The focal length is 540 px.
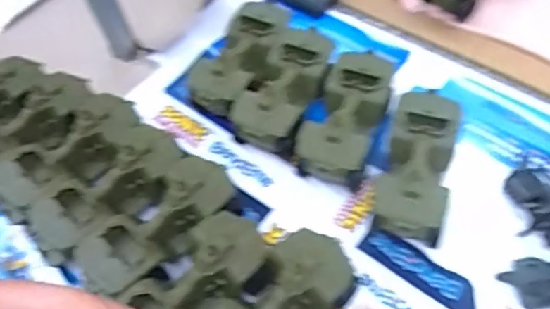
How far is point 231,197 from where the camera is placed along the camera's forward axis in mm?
608

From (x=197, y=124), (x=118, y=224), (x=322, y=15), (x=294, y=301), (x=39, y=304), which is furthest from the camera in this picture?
(x=322, y=15)

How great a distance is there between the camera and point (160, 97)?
76.9 cm

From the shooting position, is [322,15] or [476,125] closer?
[476,125]

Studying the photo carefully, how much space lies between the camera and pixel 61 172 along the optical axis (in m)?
0.64

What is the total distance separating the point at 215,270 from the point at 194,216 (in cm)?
7.8

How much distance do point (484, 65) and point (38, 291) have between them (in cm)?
63.3

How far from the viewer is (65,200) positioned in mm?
616

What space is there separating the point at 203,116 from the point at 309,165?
0.616 feet

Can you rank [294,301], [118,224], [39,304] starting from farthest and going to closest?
[118,224] → [294,301] → [39,304]

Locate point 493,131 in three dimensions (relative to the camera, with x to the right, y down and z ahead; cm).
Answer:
(27.5, -2.9, 67.4)

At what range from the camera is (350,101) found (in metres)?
0.65

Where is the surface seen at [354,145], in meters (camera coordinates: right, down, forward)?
(0.090, -0.010, 0.609)

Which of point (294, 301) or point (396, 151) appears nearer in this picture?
point (294, 301)

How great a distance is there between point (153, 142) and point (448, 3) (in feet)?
1.49

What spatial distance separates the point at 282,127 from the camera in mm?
632

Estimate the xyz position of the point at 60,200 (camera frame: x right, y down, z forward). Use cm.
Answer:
(-23.6, 5.1, 61.5)

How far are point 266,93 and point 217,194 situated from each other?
140 mm

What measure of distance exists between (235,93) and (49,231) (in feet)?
0.84

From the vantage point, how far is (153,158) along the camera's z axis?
62.5 cm

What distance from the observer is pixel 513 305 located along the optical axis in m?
0.56

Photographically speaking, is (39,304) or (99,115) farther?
(99,115)

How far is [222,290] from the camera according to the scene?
22.17 inches
